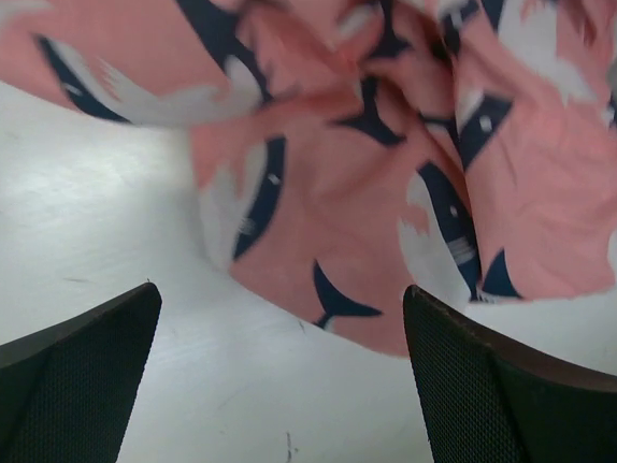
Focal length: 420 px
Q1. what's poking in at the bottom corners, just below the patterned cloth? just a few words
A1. two dark gripper fingers

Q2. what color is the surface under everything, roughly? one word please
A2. white

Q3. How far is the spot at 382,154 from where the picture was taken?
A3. 227 mm.

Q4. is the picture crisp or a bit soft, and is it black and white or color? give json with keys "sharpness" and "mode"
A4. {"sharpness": "a bit soft", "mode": "color"}

